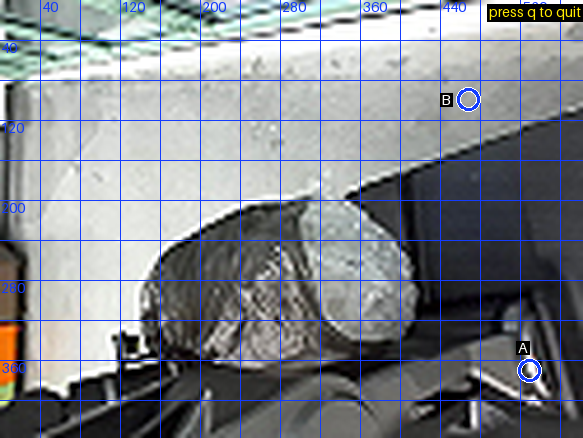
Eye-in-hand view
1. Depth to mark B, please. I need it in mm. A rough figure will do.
884 millimetres.
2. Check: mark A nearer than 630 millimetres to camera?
Yes.
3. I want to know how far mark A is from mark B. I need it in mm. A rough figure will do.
597 millimetres.
